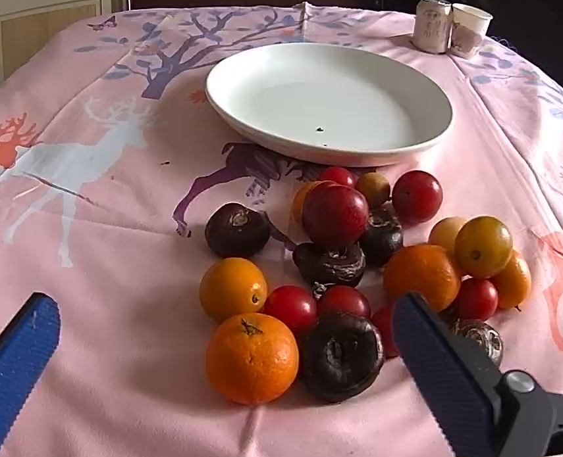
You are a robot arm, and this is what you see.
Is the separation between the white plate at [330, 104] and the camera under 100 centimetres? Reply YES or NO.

YES.

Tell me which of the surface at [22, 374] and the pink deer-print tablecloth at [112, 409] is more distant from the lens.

The pink deer-print tablecloth at [112, 409].

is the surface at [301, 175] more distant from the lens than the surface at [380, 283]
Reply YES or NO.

YES.

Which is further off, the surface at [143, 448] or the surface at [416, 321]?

The surface at [143, 448].

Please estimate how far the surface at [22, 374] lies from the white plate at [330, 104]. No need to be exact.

40 centimetres.

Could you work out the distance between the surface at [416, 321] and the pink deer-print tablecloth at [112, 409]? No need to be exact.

15 centimetres.

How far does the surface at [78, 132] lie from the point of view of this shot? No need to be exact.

36 centimetres.

